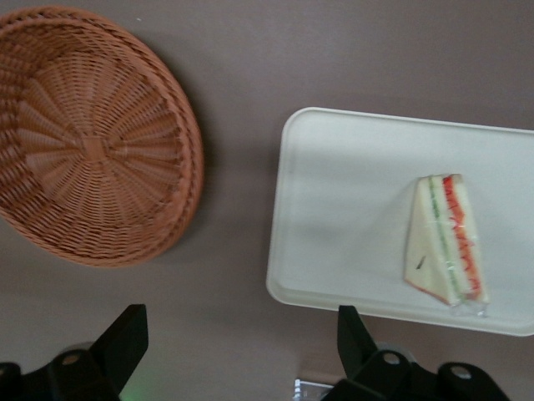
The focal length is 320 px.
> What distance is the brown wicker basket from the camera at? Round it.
Roughly 41 cm from the viewpoint.
